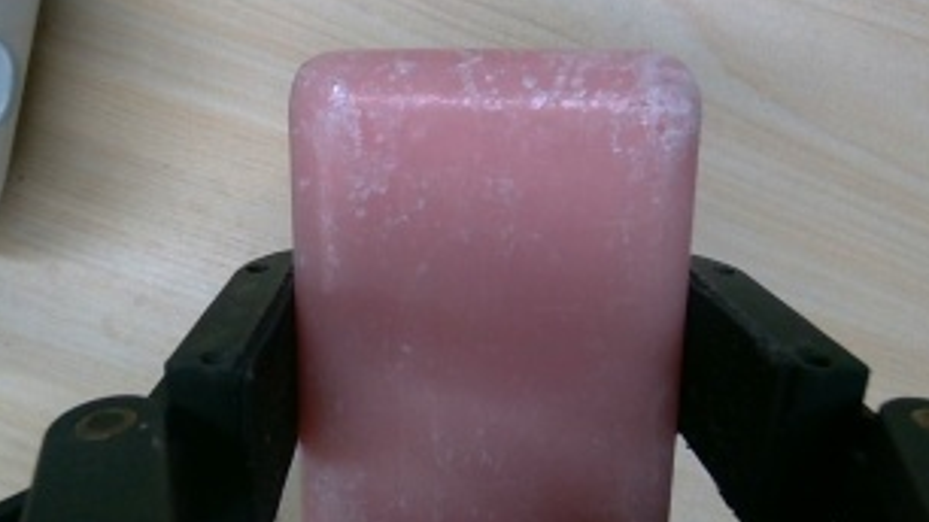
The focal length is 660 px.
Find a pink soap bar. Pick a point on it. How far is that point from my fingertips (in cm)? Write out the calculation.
Where the fingertips would meet: pixel (479, 296), depth ≈ 11.2 cm
Pink soap bar: pixel (496, 162), depth ≈ 7.5 cm
Ahead = object depth − fingertip depth = 7.5 − 11.2 = -3.7 cm
Right of the fingertips ≈ -0.1 cm
Down from the fingertips ≈ -1.7 cm
Distance = √(ahead² + right² + down²) = √((-3.7)² + (-0.1)² + (-1.7)²) = 4.1 cm
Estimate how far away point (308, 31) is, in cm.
17.8
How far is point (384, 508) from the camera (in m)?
0.083
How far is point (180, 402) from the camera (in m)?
0.069
